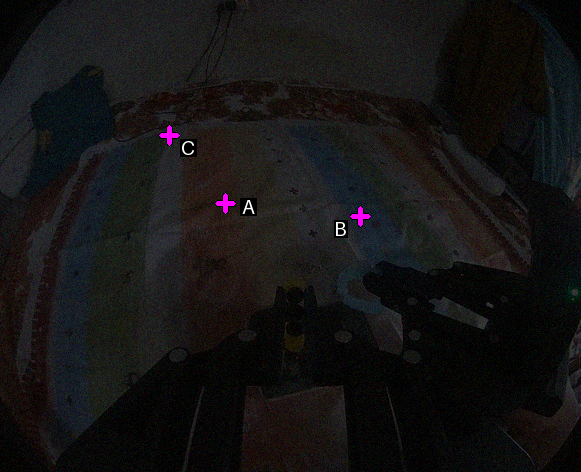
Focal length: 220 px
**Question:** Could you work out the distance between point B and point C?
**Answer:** 58.0 cm

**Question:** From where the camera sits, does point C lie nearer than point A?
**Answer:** no

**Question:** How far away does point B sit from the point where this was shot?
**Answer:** Maybe 43.7 cm.

